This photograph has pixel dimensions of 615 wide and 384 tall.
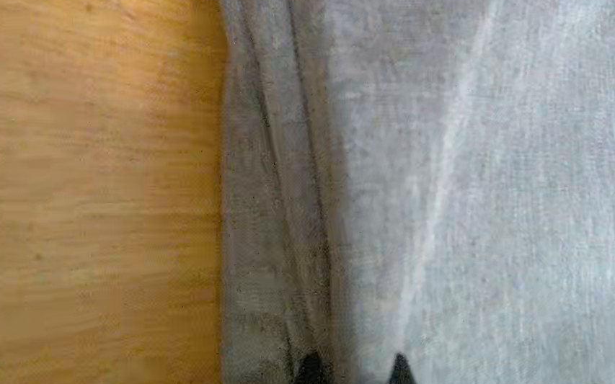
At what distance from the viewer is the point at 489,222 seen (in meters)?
0.117

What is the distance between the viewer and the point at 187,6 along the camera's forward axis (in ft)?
0.346

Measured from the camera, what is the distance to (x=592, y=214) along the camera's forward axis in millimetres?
145

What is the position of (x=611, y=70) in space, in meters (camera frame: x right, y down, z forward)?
(0.111, -0.041, 0.165)

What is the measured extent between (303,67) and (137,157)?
0.039 m

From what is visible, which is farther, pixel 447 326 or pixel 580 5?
pixel 580 5

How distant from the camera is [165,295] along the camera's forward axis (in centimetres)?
10.7

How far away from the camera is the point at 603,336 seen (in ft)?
0.475

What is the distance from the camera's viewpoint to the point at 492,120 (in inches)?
4.65

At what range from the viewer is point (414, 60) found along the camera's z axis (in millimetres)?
102

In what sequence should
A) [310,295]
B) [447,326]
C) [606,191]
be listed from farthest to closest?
[606,191] → [447,326] → [310,295]

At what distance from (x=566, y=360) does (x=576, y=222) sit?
0.114 ft

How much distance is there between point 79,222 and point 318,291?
46mm

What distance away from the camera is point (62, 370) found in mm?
96

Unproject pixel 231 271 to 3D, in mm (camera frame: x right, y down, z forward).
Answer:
(-16, 15, 111)

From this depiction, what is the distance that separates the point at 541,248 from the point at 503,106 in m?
0.036

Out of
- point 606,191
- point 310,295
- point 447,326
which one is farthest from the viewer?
point 606,191

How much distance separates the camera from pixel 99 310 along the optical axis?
0.099 m

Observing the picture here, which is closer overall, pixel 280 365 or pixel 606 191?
pixel 280 365

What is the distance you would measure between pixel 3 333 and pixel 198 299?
0.035m

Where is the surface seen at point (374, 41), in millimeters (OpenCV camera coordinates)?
(14, -30, 97)

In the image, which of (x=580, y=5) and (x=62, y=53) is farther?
(x=580, y=5)
